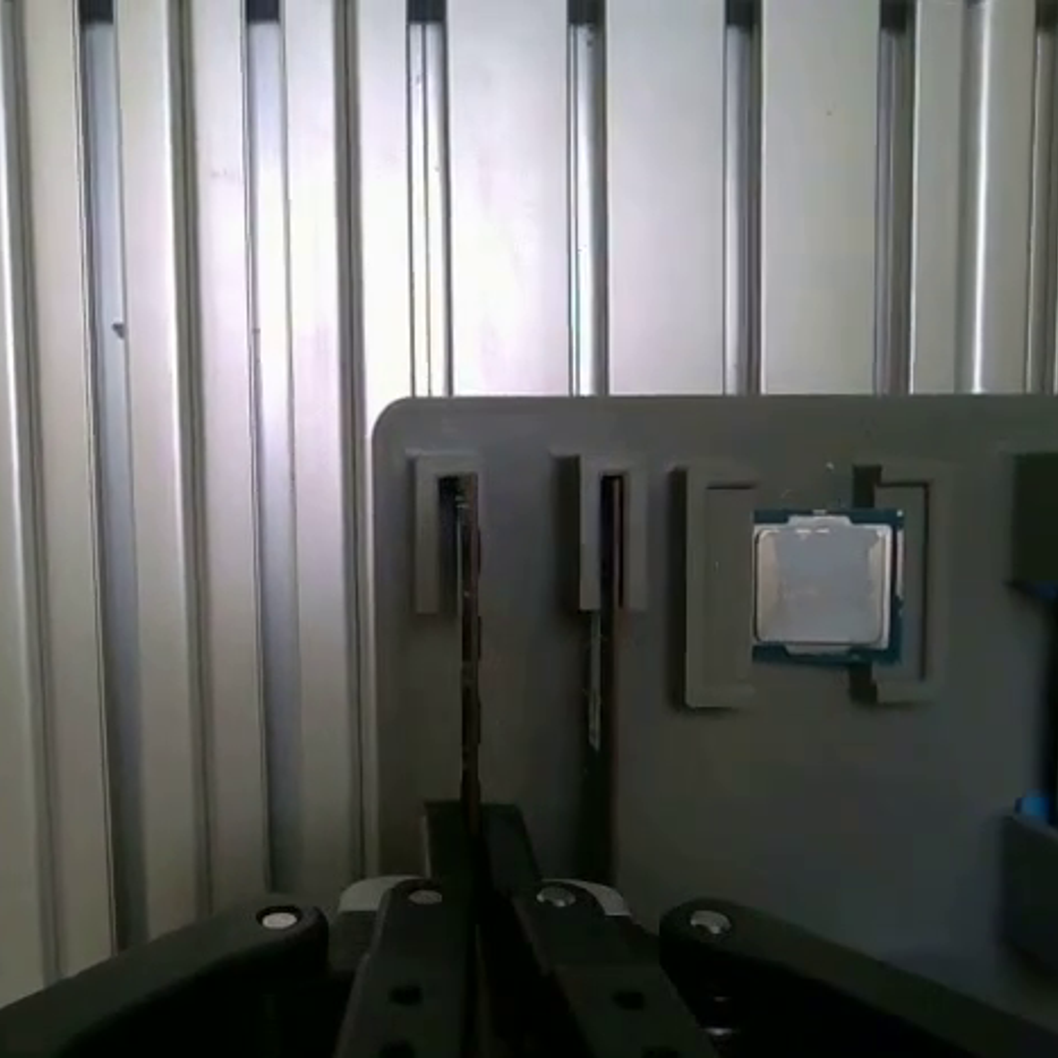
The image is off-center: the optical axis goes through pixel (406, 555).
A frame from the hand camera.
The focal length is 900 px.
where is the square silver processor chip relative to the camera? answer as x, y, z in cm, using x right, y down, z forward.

9.9, 0.3, 21.1

